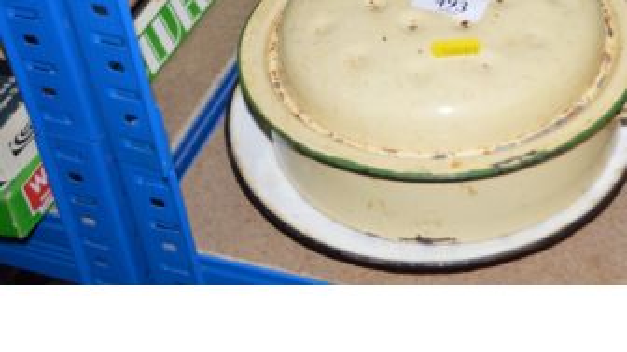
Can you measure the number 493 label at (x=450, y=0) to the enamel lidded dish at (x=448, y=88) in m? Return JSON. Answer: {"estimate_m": 0.08}
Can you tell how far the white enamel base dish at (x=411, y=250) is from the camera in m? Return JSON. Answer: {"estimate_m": 1.26}
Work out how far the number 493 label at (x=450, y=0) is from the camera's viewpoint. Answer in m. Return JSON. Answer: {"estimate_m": 1.28}
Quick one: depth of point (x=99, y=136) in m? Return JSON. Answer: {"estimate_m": 1.26}
